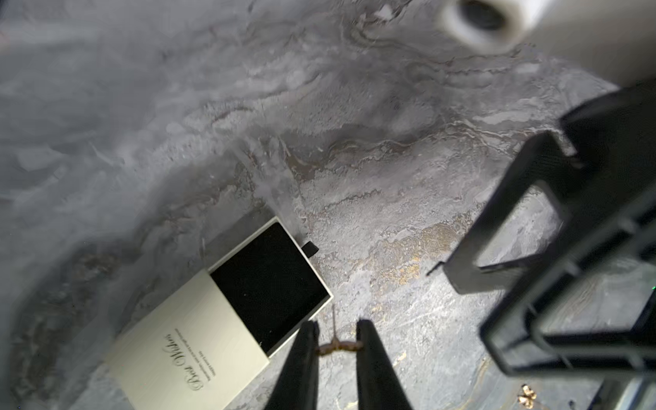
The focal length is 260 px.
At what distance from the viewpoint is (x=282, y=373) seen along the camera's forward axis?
0.235 feet

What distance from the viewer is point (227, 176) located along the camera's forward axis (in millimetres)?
240

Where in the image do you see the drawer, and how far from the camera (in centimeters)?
(270, 287), 21.1 centimeters

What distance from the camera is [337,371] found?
22.3cm

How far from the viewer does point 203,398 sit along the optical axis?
0.603 ft

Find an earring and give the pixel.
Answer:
(337, 347)

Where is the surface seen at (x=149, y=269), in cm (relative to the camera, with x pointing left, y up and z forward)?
(14.6, -4.9, 22.4)

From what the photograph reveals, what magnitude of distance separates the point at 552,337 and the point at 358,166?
188mm

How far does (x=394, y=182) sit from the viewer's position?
25.1 cm

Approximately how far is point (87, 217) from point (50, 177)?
0.149ft

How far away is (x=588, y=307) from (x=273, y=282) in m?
0.303

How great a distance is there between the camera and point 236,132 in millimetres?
248

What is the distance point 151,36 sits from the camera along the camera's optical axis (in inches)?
10.17

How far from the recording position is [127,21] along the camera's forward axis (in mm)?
259

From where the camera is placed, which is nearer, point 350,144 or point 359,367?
point 359,367

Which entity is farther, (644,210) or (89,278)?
(89,278)

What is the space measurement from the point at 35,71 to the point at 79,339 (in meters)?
0.229

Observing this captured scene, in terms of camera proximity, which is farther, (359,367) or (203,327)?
(203,327)

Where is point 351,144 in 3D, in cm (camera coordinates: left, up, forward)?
(-2.3, 5.7, 25.4)
